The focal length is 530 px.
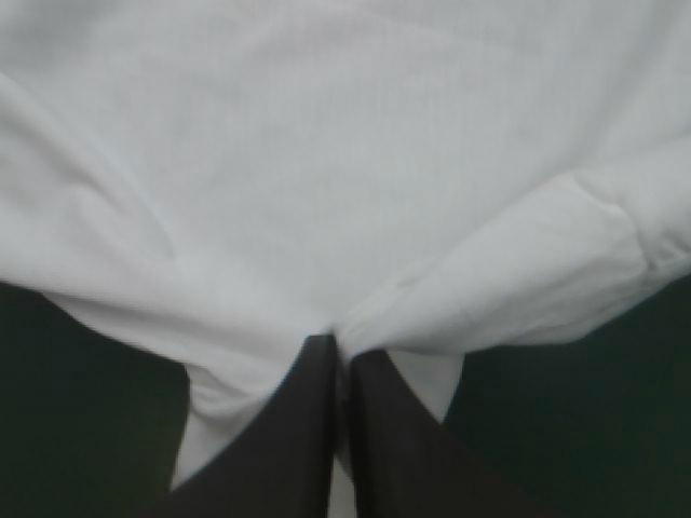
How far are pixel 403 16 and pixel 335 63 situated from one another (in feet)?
0.083

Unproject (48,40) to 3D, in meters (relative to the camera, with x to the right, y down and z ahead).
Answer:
(-0.091, -0.060, 0.168)

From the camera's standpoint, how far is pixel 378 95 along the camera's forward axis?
16.9 cm

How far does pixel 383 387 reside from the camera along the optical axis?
9.1cm

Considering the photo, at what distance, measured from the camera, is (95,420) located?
0.167 metres

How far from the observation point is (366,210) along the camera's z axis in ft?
0.536

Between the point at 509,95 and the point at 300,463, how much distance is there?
0.437 ft

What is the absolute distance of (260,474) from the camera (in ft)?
0.220

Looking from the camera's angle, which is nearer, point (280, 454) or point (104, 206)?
point (280, 454)

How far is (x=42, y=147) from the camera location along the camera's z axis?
0.541ft

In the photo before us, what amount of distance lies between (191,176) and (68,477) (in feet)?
0.331

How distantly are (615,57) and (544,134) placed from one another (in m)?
0.032

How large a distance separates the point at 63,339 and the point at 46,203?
0.139 feet

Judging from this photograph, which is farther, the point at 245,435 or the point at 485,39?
the point at 485,39

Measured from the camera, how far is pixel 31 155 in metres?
0.166

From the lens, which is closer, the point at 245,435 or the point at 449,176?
the point at 245,435

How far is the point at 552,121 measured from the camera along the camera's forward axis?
0.163 meters

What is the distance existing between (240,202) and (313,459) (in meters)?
0.108

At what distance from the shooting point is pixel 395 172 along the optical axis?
0.543 ft

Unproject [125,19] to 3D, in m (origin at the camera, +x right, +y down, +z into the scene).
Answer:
(-0.068, -0.067, 0.170)

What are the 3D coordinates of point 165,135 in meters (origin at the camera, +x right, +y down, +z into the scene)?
(-0.056, -0.031, 0.171)
